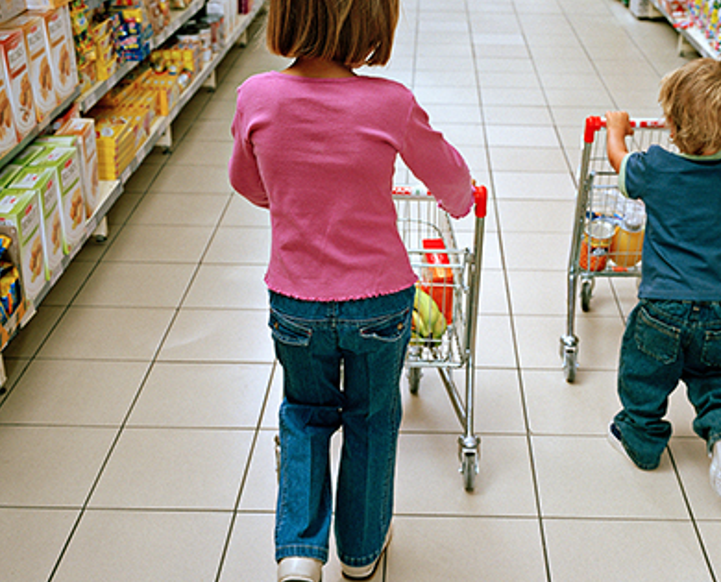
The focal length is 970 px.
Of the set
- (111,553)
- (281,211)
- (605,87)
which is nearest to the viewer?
(281,211)

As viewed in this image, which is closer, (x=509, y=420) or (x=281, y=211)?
(x=281, y=211)

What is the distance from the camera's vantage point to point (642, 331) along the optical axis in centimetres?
277

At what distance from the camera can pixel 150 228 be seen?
461 centimetres

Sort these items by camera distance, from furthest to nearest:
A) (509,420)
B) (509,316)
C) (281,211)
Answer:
1. (509,316)
2. (509,420)
3. (281,211)

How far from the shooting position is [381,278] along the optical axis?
2038 mm

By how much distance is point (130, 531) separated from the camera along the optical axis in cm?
270

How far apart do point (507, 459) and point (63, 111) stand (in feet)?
7.83

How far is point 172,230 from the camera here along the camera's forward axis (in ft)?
15.1

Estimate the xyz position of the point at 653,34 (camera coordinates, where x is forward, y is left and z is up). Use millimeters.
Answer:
(8200, -2512, 2204)

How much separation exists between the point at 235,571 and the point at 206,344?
4.07 feet

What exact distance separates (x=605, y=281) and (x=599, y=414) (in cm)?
106

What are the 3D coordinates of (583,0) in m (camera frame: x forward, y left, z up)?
(9.48, -2.20, 2.86)

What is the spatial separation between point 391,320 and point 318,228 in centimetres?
27

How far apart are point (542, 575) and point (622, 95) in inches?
186

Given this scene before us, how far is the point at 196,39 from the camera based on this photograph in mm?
6055

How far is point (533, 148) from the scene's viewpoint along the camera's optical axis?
18.3 feet

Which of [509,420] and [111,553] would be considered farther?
[509,420]

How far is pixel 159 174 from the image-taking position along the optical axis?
207 inches

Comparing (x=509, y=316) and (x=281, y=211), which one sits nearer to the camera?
(x=281, y=211)

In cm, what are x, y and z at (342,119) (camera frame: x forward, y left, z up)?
(187, 3, 33)

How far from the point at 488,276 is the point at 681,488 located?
1.51 m

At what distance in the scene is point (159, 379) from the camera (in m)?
3.42
